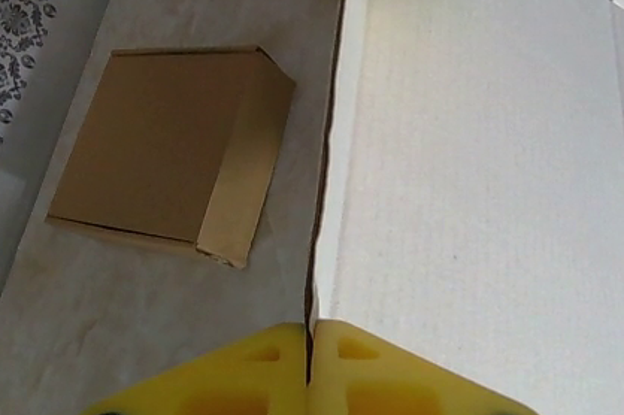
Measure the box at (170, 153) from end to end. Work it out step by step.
Physical size ~ 15.2 cm
Endpoints: (146, 246), (199, 50)
Size in pixels = sqrt((199 - 146)**2 + (246 - 50)**2) = 203 px
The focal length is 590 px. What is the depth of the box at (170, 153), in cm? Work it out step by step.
Depth = focal length * physical size / size in pixels = 590 * 15.2 / 203 = 44.2 cm
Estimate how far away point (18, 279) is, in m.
0.512
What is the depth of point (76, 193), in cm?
44.6
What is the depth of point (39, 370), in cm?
46.0
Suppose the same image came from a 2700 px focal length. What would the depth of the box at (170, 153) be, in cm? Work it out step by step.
Depth = focal length * physical size / size in pixels = 2700 * 15.2 / 203 = 202.2 cm
